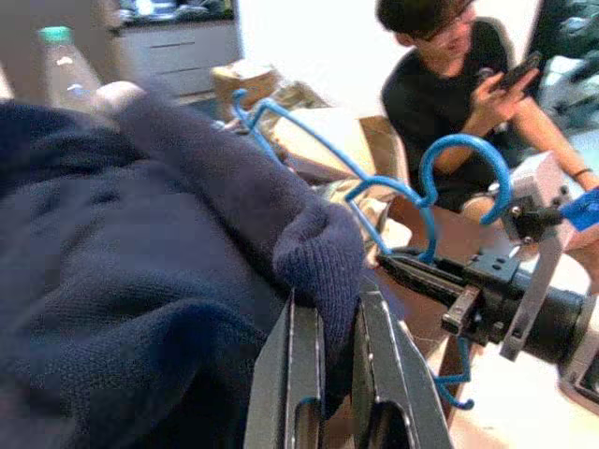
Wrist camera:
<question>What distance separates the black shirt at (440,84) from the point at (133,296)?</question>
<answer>about 97.1 cm</answer>
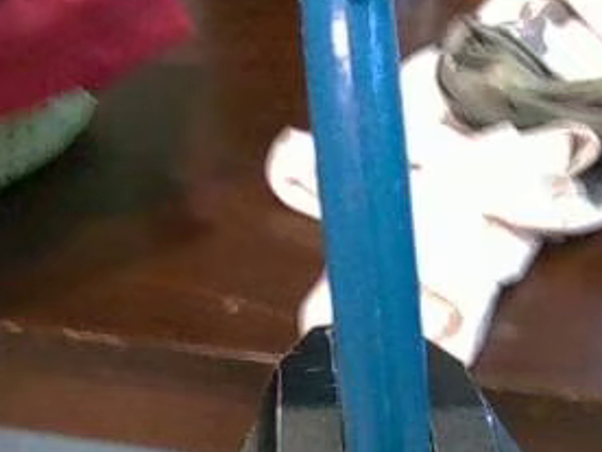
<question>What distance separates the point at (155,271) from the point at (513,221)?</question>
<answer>about 14.6 cm</answer>
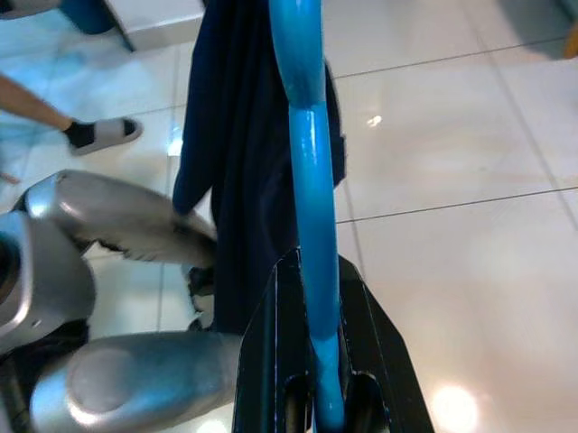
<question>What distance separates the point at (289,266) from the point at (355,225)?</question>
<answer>about 95.9 cm</answer>
